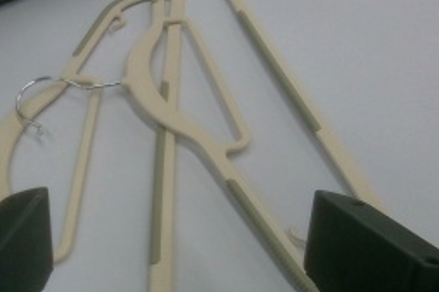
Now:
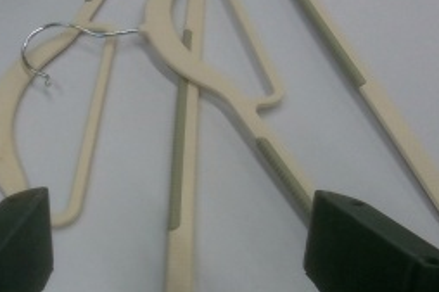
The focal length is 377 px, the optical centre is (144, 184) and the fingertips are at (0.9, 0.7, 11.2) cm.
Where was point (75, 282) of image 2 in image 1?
out of view
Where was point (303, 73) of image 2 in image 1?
[267, 120]
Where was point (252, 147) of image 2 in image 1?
[223, 188]
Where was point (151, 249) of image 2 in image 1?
[134, 284]
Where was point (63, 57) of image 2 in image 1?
[53, 108]
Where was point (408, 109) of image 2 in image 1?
[358, 152]
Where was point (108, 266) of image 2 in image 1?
out of view
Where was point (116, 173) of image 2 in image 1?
[103, 214]
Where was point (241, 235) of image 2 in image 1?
[214, 268]
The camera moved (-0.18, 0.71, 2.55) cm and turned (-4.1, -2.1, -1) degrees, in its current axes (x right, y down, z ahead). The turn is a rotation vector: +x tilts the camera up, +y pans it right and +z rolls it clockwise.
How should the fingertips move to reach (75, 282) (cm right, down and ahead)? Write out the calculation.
In image 1: out of view, so can't triangulate
Estimated depth ≈ 17.6 cm
Right of the camera = (x − centre x) × depth ÷ focal length = (75 − 144) × 17.6 ÷ 377 = -3.2 cm
Down from the camera = (y − centre y) × depth ÷ focal length = (282 − 184) × 17.6 ÷ 377 = 4.6 cm
From the fingertips = (right, down, depth) − fingertips = (-3.2, 4.6, 17.6) − (0.9, 0.7, 11.2) = (-4.1, 3.9, 6.4) cm
Between the fingers? no
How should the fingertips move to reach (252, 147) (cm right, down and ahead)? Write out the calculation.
In image 1: (223, 188)
Lens distortion: small
Corrected for the turn = (223, 188) rotated by (4.1, 2.1, 1) degrees = (238, 162)
Disparity in y = 162 − 147 = 15 px
Pixels from centre = 162 − 184 = -22 px
Depth = (focal length × move down − pixels from centre × move ahead) ÷ disparity = (377 × 0.71 − (-22) × 2.55) ÷ 15 = (267.67 − (-56.1)) ÷ 15 = 323.77 ÷ 15 = 21.6 cm
Right of the camera = (x − centre x) × depth ÷ focal length = (252 − 144) × 21.6 ÷ 377 = 6.2 cm
Down from the camera = (y − centre y) × depth ÷ focal length = (147 − 184) × 21.6 ÷ 377 = -2.1 cm
From the fingertips = (right, down, depth) − fingertips = (6.2, -2.1, 21.6) − (0.9, 0.7, 11.2) = (5.3, -2.8, 10.4) cm
Between the fingers? no
